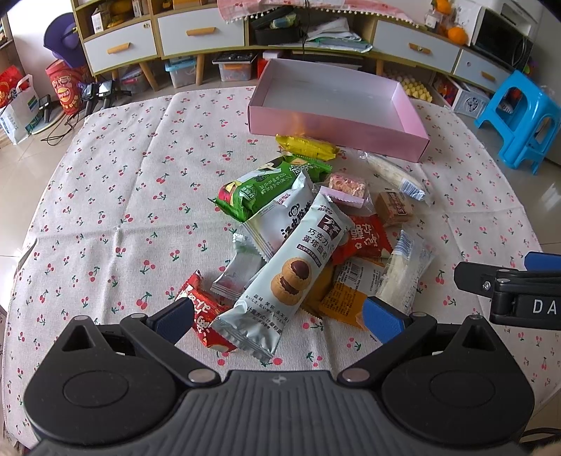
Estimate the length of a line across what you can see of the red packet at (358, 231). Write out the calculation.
True size ≈ 3.9 cm
Opposite edges: (356, 216), (362, 257)
Size in the image = √((362 − 356)² + (257 − 216)²) = 41 px
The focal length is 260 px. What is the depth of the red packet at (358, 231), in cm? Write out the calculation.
Distance = focal length × true size / size in the image = 260 × 3.9 / 41 = 24.7 cm
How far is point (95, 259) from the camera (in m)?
0.236
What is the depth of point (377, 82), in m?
0.403
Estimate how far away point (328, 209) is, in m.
0.207
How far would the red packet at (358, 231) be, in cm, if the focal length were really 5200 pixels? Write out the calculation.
Distance = focal length × true size / size in the image = 5200 × 3.9 / 41 = 494.6 cm
